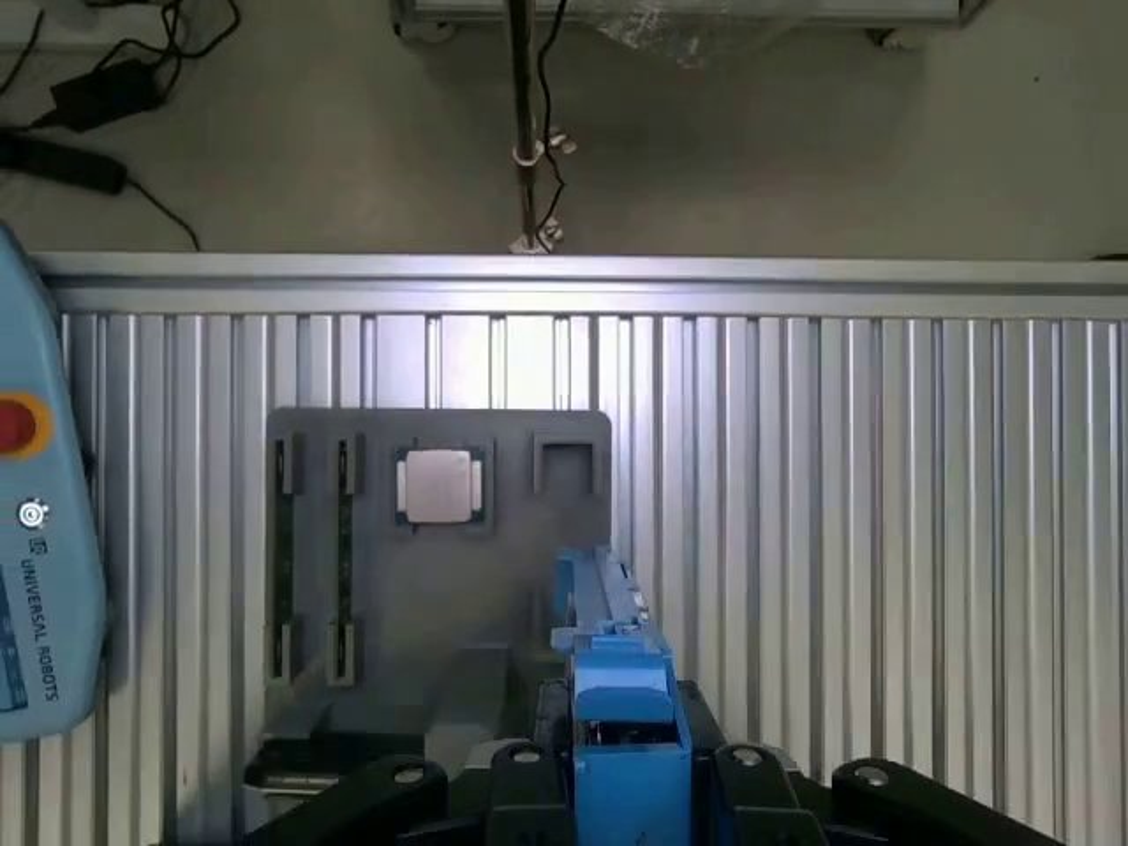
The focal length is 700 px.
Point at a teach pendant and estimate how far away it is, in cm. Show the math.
Pixel: (36, 545)
Opposite edges: (53, 304), (53, 734)
Span in pixels = 734 − 304 = 430 px
Real span ≈ 24.0 cm
Depth = focal length × real span ÷ span in pixels = 700 × 24.0 ÷ 430 = 39.1 cm
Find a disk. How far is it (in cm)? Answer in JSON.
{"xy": [614, 677], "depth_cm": 12.6}
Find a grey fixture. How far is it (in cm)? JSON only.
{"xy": [441, 566], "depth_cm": 41.6}
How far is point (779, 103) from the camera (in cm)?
132.0
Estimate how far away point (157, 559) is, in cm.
41.6
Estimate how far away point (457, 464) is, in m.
0.403
